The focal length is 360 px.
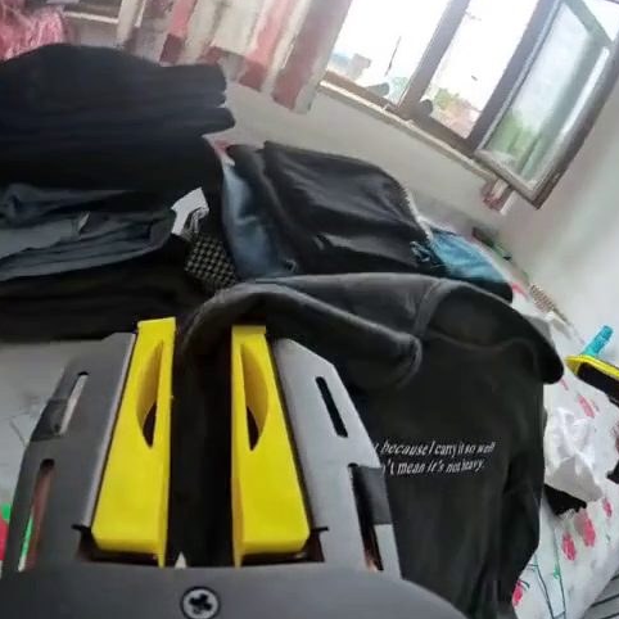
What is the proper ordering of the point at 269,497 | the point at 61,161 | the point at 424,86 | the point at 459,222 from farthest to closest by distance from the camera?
the point at 459,222 → the point at 424,86 → the point at 61,161 → the point at 269,497

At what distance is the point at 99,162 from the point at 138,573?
46.5cm

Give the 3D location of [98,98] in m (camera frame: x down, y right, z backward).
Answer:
(-0.260, -0.235, -0.337)

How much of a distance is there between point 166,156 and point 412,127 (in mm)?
1717

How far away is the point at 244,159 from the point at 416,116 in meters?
1.824

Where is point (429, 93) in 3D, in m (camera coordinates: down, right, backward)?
(-1.250, 0.776, -1.923)

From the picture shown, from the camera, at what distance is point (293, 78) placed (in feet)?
4.523

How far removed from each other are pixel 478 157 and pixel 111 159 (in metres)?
2.367

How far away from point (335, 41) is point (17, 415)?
64.42 inches

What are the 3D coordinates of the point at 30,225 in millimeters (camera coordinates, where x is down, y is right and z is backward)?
(-117, -355, -366)

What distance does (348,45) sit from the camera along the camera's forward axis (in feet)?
5.324

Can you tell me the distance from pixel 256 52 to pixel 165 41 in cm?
37.0

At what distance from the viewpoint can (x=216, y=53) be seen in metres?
1.219

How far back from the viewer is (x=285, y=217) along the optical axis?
1.670 feet

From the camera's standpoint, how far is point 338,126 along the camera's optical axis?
5.313 ft

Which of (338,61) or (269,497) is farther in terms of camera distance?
(338,61)

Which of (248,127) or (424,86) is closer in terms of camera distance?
(248,127)

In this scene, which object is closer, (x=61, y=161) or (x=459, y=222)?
(x=61, y=161)

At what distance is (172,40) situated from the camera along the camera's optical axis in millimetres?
1113

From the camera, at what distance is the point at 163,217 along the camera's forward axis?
518 millimetres

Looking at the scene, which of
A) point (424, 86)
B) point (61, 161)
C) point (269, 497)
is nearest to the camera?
point (269, 497)

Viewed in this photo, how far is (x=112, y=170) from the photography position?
1.304 feet

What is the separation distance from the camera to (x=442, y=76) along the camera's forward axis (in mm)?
1863
